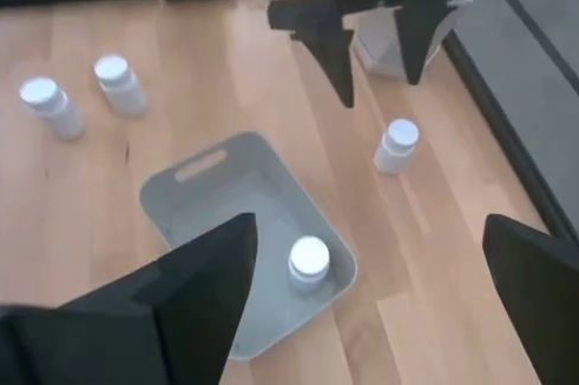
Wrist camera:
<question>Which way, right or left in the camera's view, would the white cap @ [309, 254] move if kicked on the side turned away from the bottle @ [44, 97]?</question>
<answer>Left.</answer>
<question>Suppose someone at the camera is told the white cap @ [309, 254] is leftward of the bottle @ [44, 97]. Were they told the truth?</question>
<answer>No.</answer>
